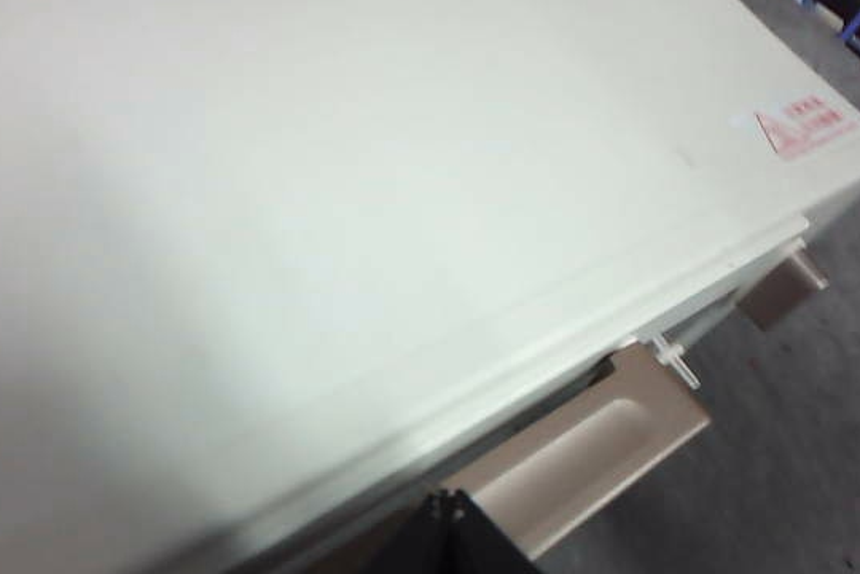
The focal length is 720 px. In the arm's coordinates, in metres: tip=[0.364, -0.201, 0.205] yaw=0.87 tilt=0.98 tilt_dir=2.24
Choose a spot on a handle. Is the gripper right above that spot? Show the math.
Handle: at (594, 448)
Spot straight below the gripper: (446, 516)
Gap right in the picture ≈ 0.034 m
Gap up in the picture ≈ 0.020 m
Picture right, in the arm's axes = (cos(yaw), sin(yaw)) = (cos(0.87), sin(0.87)) = (0.645, 0.764)
Picture up, in the arm's axes = (-sin(yaw), cos(yaw)) = (-0.764, 0.645)
Move = gap right × picture right + gap up × picture up = 0.034 × (0.645, 0.764) + 0.020 × (-0.764, 0.645) = (0.007, 0.039) m
Target = tip + move = (0.364, -0.201) + (0.007, 0.039) = (0.371, -0.162) m
Length of the move = √(0.007² + 0.039²) = 0.040 m
Lined up (within 0.02 m)? 0.040 ≥ 0.02, so no
